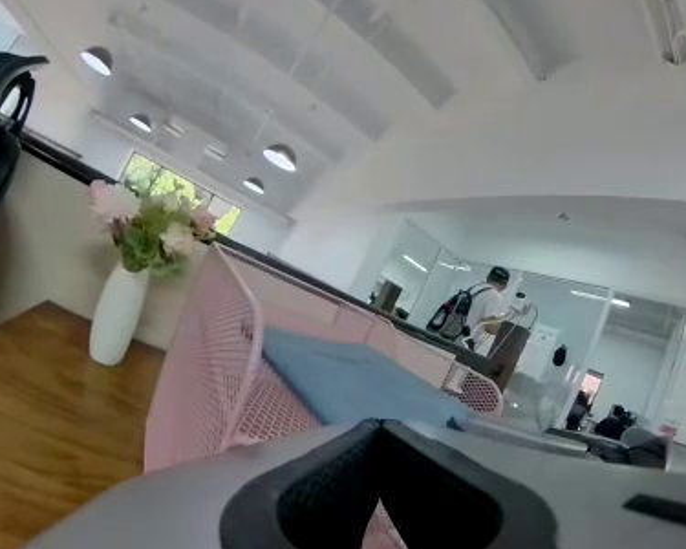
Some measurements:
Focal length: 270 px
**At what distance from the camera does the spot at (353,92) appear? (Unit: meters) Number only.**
3.59

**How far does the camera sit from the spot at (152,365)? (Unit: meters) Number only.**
0.49

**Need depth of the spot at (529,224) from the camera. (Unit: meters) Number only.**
3.36

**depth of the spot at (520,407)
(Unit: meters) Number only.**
2.67

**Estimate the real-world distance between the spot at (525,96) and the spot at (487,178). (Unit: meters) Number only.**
0.99

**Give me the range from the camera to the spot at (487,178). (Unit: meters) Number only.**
2.01

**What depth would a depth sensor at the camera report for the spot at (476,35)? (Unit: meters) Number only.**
1.95

